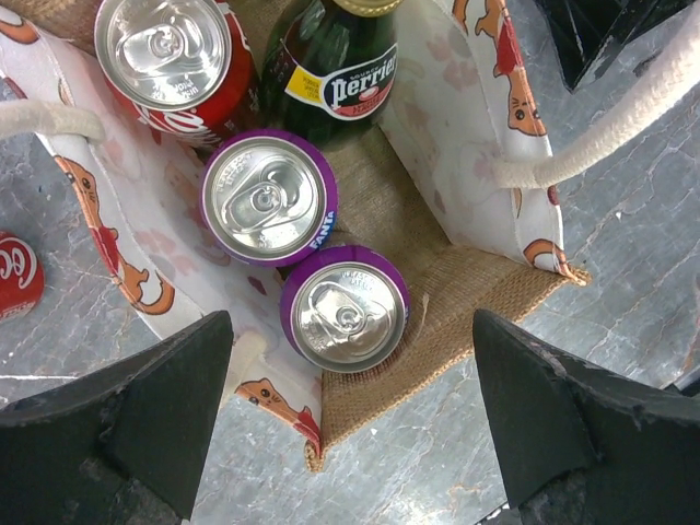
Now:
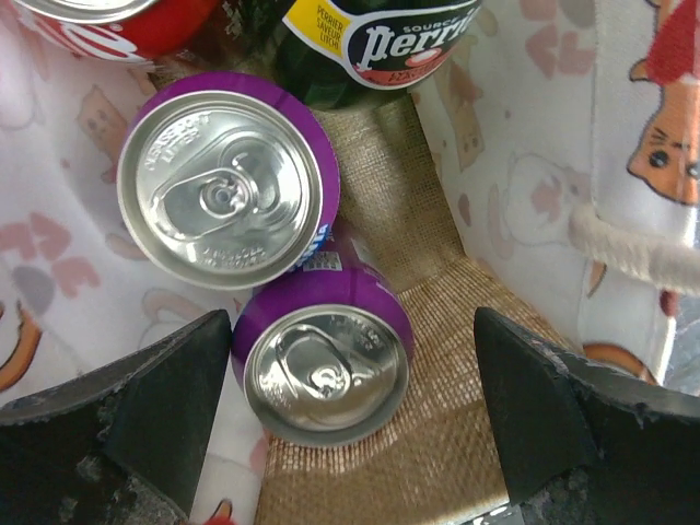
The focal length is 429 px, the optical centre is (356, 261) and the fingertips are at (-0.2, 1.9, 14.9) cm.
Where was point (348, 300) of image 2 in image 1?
[352, 259]
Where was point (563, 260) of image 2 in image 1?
[500, 202]
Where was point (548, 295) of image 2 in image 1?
[498, 232]
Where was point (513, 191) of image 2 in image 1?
[463, 172]
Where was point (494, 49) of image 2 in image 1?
[428, 85]
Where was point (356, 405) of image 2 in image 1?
[374, 338]
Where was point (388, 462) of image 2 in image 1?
[404, 365]
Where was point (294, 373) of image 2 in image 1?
[325, 317]
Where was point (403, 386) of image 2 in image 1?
[402, 316]
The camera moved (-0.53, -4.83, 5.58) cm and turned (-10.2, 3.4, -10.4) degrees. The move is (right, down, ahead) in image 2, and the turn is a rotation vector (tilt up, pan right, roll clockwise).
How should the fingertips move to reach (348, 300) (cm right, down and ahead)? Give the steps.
Match in image 1: (352, 259)
Lens distortion: small
Corrected for the turn = (352, 259) rotated by (10.2, -3.4, 10.4) degrees = (334, 179)
Shift in y = 179 − 300 = -121 px
Pixels from centre = 179 − 261 = -82 px
Depth = (focal length × move down − pixels from centre × move ahead) / shift = (429 × (-4.83) − (-82) × 5.58) / (-121) = (-2072.07 − (-457.56)) / (-121) = -1614.51 / (-121) = 13.3 cm
Right of the camera = (x − centre x) × depth / focal length = (348 − 356) × 13.3 / 429 = -0.2 cm
Down from the camera = (y − centre y) × depth / focal length = (300 − 261) × 13.3 / 429 = 1.2 cm
Offset = (right, down, depth) − fingertips = (-0.2, 1.2, 13.3) − (-0.2, 1.9, 14.9) = (0.0, -0.7, -1.6) cm
Between the fingers? maybe
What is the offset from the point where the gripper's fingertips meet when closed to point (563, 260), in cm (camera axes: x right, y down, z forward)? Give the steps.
Match in image 1: (500, 202)
Lens distortion: small
Corrected for the turn = (500, 202) rotated by (10.2, -3.4, 10.4) degrees = (492, 149)
Shift in y = 149 − 260 = -111 px
Pixels from centre = 149 − 261 = -112 px
Depth = (focal length × move down − pixels from centre × move ahead) / shift = (429 × (-4.83) − (-112) × 5.58) / (-111) = (-2072.07 − (-624.96)) / (-111) = -1447.11 / (-111) = 13.0 cm
Right of the camera = (x − centre x) × depth / focal length = (563 − 356) × 13.0 / 429 = 6.3 cm
Down from the camera = (y − centre y) × depth / focal length = (260 − 261) × 13.0 / 429 = 0.0 cm
Offset = (right, down, depth) − fingertips = (6.3, 0.0, 13.0) − (-0.2, 1.9, 14.9) = (6.5, -1.9, -1.9) cm
Between the fingers? no
